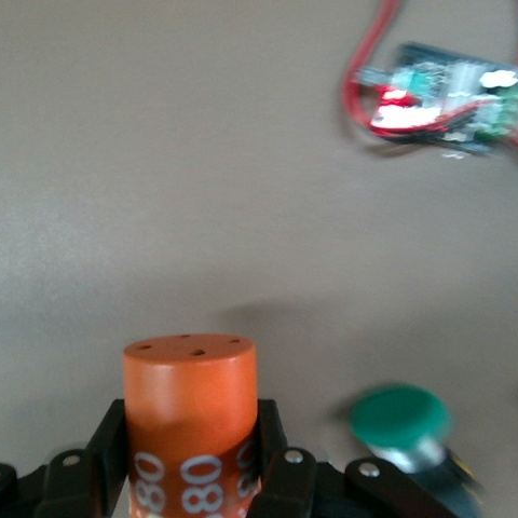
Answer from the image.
If the camera pans left, does the green button at <394, 416> leave the frame earlier or later than whatever is at the centre right now?
1: later 2: earlier
2: earlier

If a hook dragged the small circuit board at <451, 99> horizontally until it lined up with the picture's centre, would it move right or left?
1: right 2: left
2: left

